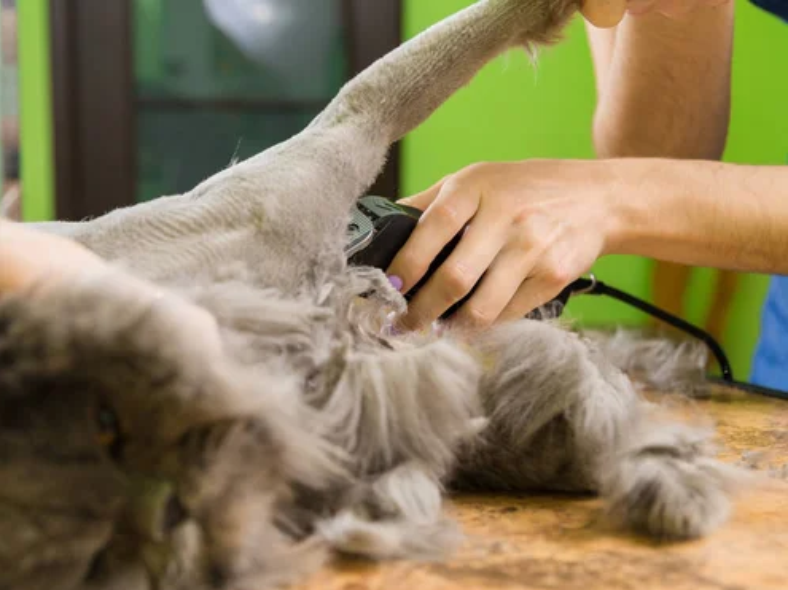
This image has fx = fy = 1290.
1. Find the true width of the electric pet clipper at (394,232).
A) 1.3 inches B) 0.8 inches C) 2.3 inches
C
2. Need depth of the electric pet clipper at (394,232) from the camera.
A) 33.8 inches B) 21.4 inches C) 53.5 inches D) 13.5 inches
A
